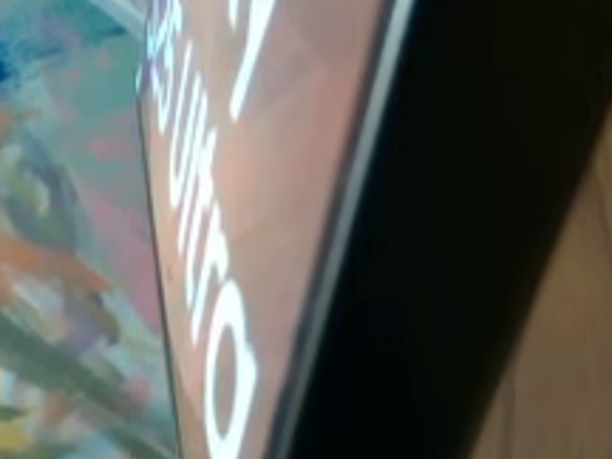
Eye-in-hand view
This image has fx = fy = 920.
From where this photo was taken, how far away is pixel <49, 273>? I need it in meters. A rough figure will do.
0.99

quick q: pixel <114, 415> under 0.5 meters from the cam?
Nope.

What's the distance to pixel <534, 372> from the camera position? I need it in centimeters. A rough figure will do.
39

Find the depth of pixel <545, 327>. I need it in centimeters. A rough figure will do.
41

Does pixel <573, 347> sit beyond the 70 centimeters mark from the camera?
Nope.

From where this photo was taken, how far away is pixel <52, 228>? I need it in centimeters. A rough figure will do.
95

